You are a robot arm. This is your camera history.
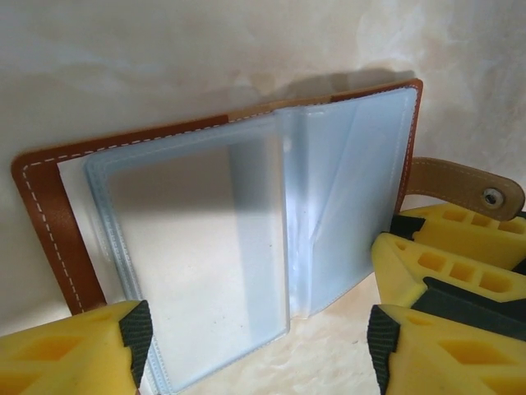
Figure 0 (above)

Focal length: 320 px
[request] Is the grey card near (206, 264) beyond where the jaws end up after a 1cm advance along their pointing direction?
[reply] yes
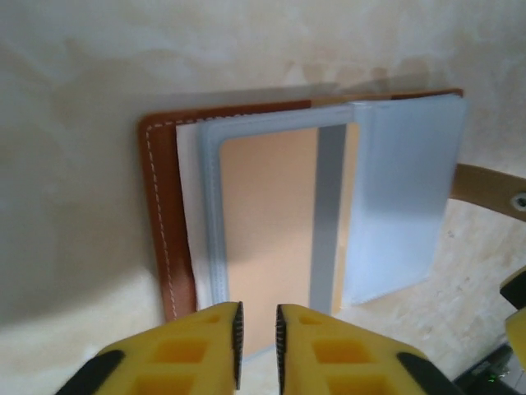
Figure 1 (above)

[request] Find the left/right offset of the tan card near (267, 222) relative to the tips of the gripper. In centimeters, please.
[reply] right 0.2cm
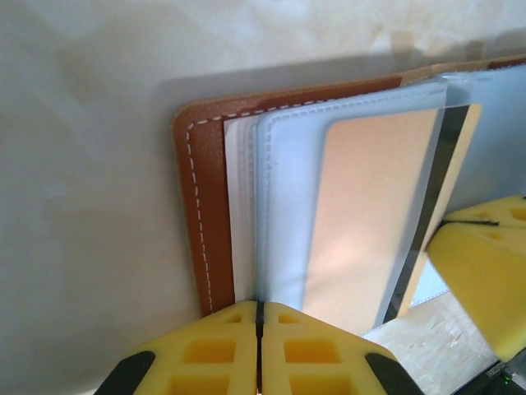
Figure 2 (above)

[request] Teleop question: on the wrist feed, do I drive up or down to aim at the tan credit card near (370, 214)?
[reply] up
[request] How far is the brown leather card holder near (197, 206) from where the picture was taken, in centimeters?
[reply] about 7.0cm
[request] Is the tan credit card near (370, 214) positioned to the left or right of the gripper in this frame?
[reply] right
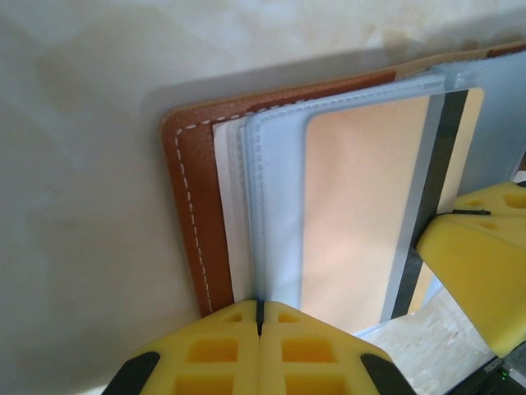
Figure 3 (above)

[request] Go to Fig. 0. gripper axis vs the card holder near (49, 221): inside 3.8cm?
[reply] no
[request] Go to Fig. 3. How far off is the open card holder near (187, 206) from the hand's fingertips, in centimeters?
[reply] about 4.5cm
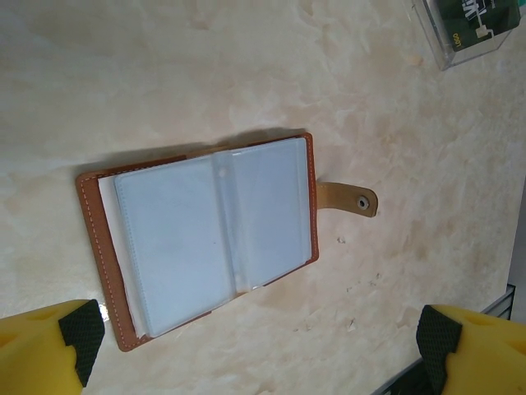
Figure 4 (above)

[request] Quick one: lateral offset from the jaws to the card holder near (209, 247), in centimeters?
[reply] left 3.0cm
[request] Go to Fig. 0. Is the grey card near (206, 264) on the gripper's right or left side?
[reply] left
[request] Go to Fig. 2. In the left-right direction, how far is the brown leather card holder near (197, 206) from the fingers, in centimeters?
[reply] left 1.4cm
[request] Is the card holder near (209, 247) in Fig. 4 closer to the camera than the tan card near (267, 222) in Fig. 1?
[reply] no
